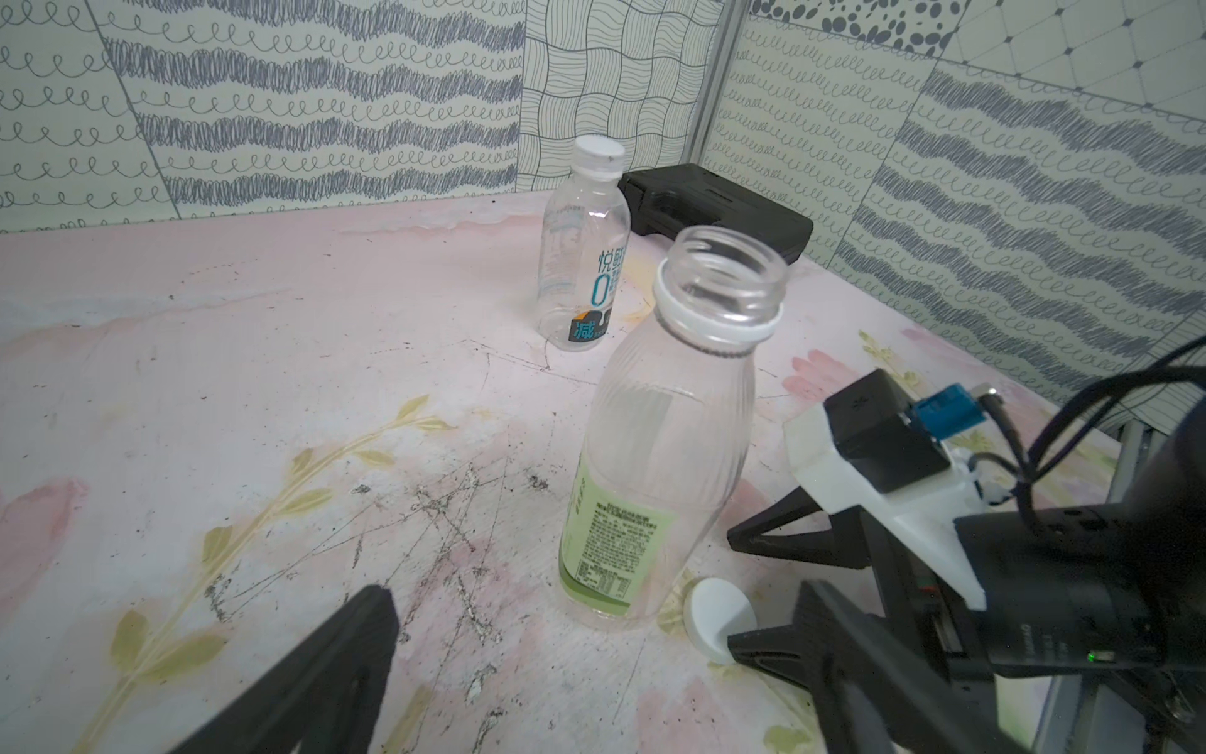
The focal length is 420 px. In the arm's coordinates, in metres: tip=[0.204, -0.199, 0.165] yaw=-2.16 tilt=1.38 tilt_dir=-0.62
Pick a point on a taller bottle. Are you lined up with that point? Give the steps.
Taller bottle: pixel (657, 457)
Going straight down, the gripper lands: below the picture
Error right in the picture ≈ 0.024 m
Error up in the picture ≈ 0.053 m
Picture right, in the arm's axes = (cos(yaw), sin(yaw)) = (cos(-2.16), sin(-2.16)) = (-0.556, -0.831)
Picture up, in the arm's axes = (-sin(yaw), cos(yaw)) = (0.831, -0.556)
Move = error right · picture right + error up · picture up = 0.024 · (-0.556, -0.831) + 0.053 · (0.831, -0.556) = (0.031, -0.049) m
New position = tip + move = (0.204, -0.199) + (0.031, -0.049) = (0.235, -0.248) m
Length of the move = √(0.031² + (-0.049)²) = 0.058 m
Lined up (within 0.02 m)? 0.058 ≥ 0.02, so no
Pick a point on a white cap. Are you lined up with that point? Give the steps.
White cap: pixel (598, 152)
Going straight down, the gripper lands: below the picture
Error right in the picture ≈ -0.001 m
Error up in the picture ≈ 0.289 m
Picture right, in the arm's axes = (cos(yaw), sin(yaw)) = (cos(-2.16), sin(-2.16)) = (-0.556, -0.831)
Picture up, in the arm's axes = (-sin(yaw), cos(yaw)) = (0.831, -0.556)
Move = error right · picture right + error up · picture up = -0.001 · (-0.556, -0.831) + 0.289 · (0.831, -0.556) = (0.241, -0.160) m
New position = tip + move = (0.204, -0.199) + (0.241, -0.160) = (0.445, -0.359) m
Length of the move = √(0.241² + (-0.160)²) = 0.289 m
Lined up (within 0.02 m)? 0.289 ≥ 0.02, so no
